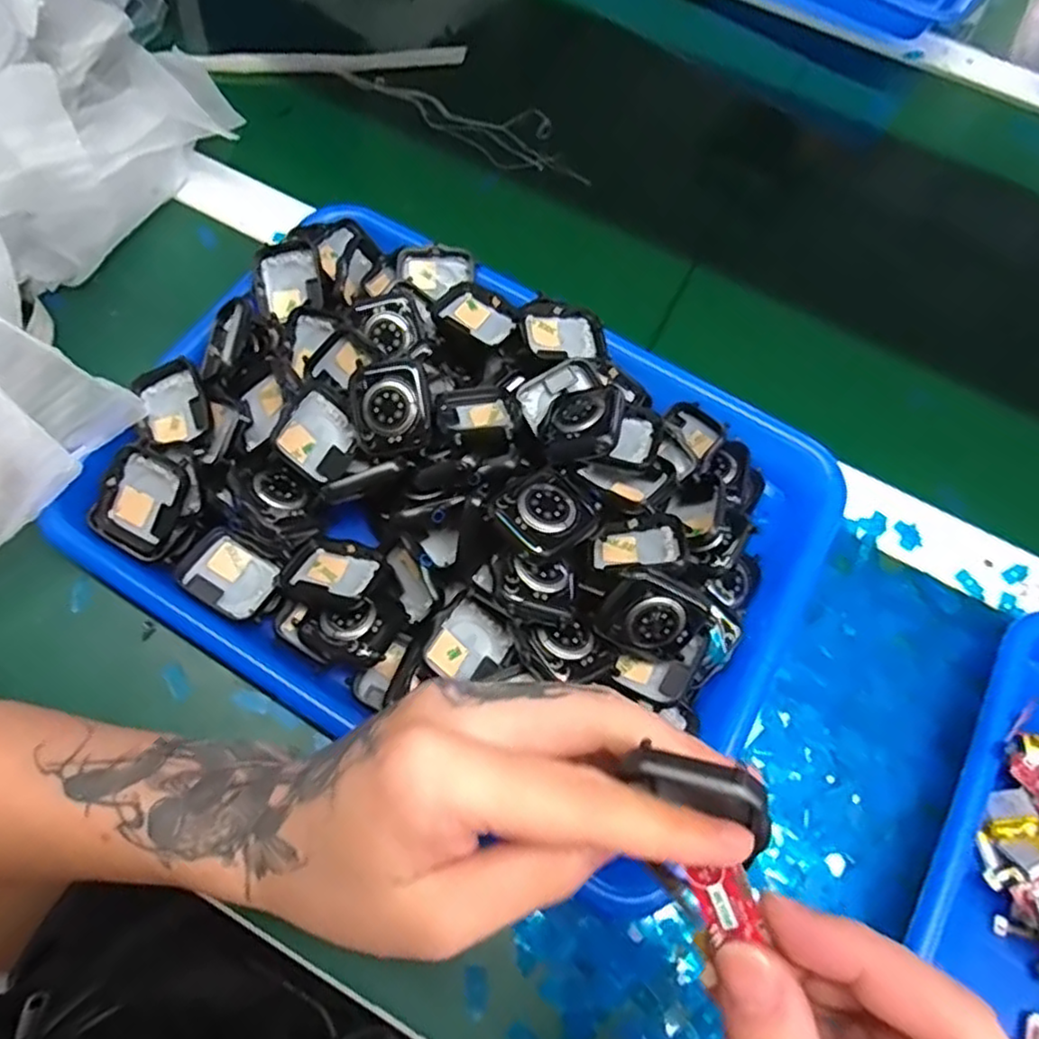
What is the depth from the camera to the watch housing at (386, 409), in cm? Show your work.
Opposite edges: (391, 362), (391, 455)
Physical size parallel to the image plane ≈ 4.3 cm
Size in pixels = 455 - 362 = 93 px
Focal length ≈ 680 px
Distance = focal length · physical size / size in pixels = 680 · 4.3 / 93 = 31.4 cm
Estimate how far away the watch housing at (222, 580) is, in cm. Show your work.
Opposite edges: (189, 550), (267, 602)
Physical size parallel to the image plane ≈ 4.3 cm
Size in pixels = √((267 - 189)² + (602 - 550)²) = 94 px
Distance = focal length · physical size / size in pixels = 680 · 4.3 / 94 = 31.1 cm
